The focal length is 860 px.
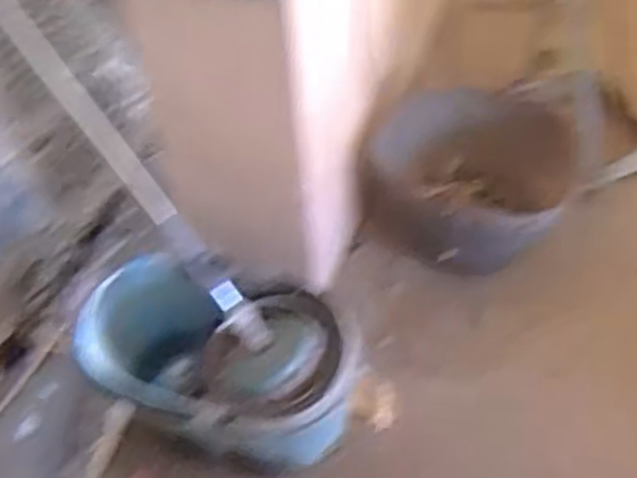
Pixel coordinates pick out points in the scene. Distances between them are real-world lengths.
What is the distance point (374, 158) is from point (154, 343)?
0.486 m

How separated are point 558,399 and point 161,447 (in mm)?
622

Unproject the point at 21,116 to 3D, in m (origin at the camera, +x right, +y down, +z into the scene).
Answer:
(-0.496, -0.204, 1.410)

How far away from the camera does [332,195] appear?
1379 millimetres

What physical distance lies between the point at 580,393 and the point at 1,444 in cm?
95.6

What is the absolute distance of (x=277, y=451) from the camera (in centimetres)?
126.7

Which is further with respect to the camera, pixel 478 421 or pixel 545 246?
pixel 545 246

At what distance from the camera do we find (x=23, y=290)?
1.541 metres

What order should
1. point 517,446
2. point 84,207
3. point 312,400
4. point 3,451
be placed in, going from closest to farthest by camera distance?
point 312,400 → point 517,446 → point 3,451 → point 84,207

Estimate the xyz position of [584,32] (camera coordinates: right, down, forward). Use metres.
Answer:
(0.504, -0.392, 1.637)

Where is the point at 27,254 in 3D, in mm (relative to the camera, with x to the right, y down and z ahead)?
(-520, 29, 1525)

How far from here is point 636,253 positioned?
149.5 centimetres

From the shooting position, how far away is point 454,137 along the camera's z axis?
1.475m

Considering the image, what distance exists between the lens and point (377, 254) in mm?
1519

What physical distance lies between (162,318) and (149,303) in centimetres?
4.2

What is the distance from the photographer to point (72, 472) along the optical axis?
146.3cm

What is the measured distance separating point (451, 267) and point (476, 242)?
0.073 metres

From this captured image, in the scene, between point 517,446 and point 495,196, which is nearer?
point 517,446

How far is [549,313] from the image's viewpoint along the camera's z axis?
144.5 cm

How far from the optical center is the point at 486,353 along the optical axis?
1.416 metres

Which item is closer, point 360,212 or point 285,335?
point 285,335

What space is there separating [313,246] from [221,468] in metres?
0.378

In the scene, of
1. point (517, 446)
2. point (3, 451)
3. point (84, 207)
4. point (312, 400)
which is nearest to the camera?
point (312, 400)
